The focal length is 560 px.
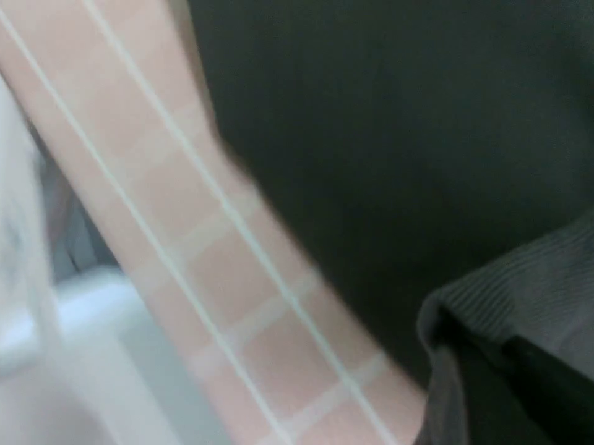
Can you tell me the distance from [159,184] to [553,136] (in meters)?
0.195

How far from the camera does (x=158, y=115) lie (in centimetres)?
29.4

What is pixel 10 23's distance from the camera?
12.17 inches

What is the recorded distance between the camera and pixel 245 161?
28.8 cm

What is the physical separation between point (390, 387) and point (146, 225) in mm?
147

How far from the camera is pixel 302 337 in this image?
279 millimetres

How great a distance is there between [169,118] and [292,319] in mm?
123

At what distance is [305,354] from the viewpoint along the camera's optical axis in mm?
278

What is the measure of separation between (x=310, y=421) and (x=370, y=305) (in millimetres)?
64

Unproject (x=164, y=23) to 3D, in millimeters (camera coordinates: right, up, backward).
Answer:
(-71, 106, -300)

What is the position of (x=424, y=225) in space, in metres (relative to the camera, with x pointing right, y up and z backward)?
(0.062, -0.001, -0.277)

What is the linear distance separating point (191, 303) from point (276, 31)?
0.147 m

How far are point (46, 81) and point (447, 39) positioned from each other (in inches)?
8.26

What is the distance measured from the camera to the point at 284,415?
0.275 meters

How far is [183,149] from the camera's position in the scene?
291 millimetres

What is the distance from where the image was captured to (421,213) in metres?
0.277

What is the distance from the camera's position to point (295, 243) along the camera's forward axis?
283 mm

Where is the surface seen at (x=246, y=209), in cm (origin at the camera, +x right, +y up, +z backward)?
(-2.6, 0.6, -28.6)
